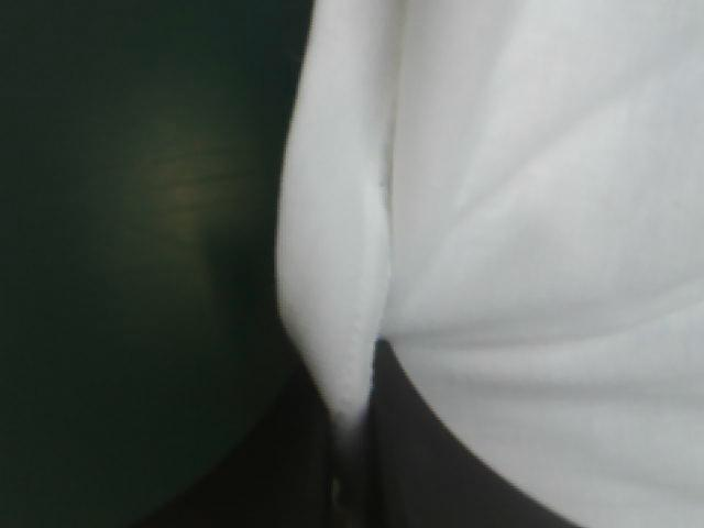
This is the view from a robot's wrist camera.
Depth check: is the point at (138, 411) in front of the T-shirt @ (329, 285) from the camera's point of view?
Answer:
No
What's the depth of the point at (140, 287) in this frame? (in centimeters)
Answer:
Estimated at 12.2 cm.
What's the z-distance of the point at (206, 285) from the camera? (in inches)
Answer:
I'd say 4.7 in.
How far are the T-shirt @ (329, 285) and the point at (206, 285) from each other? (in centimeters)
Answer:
Estimated: 3.1 cm.
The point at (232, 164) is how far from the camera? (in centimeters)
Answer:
11.1 cm.
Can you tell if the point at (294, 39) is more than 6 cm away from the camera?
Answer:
Yes
